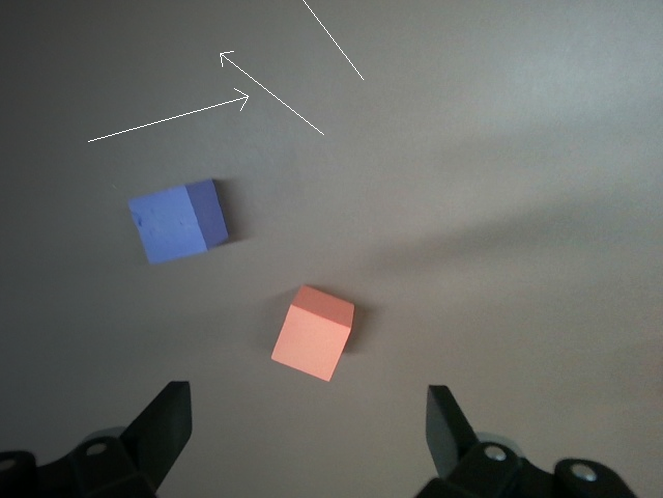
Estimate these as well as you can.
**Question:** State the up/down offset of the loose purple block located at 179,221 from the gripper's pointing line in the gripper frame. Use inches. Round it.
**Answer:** 3 in up

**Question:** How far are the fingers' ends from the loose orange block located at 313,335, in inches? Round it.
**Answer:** around 8 in

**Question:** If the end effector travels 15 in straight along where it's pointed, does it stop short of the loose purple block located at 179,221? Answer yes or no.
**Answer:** no

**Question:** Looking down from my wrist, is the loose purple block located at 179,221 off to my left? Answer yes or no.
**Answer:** yes

